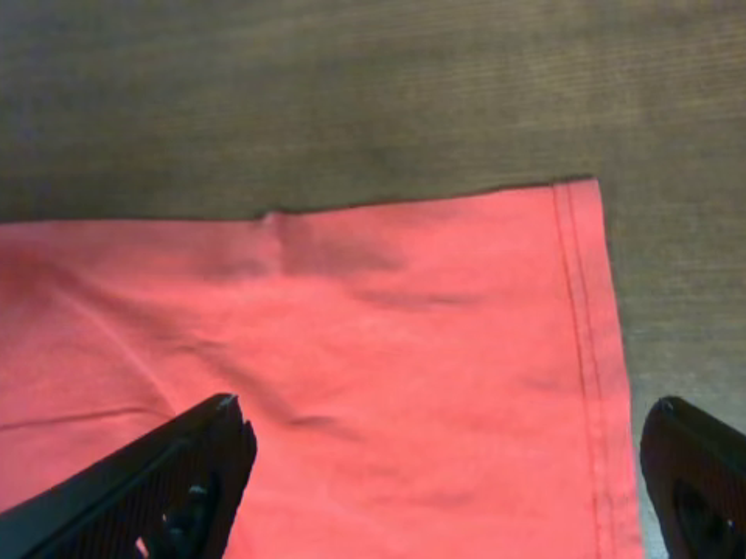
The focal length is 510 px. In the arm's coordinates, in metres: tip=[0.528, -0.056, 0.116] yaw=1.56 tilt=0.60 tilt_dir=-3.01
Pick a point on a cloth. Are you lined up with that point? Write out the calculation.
Cloth: at (403, 325)
Spot straight below the gripper: (474, 407)
Gap right in the image ≈ -0.030 m
Gap up in the image ≈ 0.035 m
Image right, in the arm's axes = (cos(yaw), sin(yaw)) = (cos(1.56), sin(1.56)) = (0.011, 1.000)
Image up, in the arm's axes = (-sin(yaw), cos(yaw)) = (-1.000, 0.011)
Move = gap right × image right + gap up × image up = -0.030 × (0.011, 1.000) + 0.035 × (-1.000, 0.011) = (-0.035, -0.030) m
New position = tip + move = (0.528, -0.056) + (-0.035, -0.030) = (0.493, -0.086) m
Length of the move = √((-0.035)² + (-0.030)²) = 0.046 m
Lined up (within 0.02 m)? 0.046 ≥ 0.02, so no
